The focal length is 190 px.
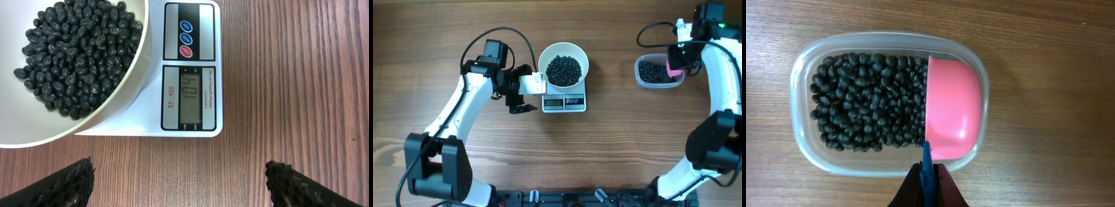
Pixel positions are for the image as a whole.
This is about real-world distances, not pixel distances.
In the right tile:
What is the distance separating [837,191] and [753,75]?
16.8 cm

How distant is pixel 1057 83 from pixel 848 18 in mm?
264

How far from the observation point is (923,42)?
0.150 metres

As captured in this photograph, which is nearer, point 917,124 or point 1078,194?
point 917,124

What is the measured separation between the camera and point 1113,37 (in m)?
0.242

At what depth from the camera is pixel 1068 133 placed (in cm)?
26.6

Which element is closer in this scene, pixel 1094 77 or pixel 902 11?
pixel 902 11

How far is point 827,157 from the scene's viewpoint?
16.6cm

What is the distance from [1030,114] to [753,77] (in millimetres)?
333

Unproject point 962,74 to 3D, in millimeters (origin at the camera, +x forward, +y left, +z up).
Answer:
(133, -22, 20)

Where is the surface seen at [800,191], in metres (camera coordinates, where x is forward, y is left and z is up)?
(0.242, 0.165, -0.112)

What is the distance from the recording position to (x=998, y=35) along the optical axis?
226 mm

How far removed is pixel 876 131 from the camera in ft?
0.606

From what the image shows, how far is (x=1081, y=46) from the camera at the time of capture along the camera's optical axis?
240mm

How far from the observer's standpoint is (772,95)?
0.214 m

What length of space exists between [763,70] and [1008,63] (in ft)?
0.918

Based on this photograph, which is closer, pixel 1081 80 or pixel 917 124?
pixel 917 124
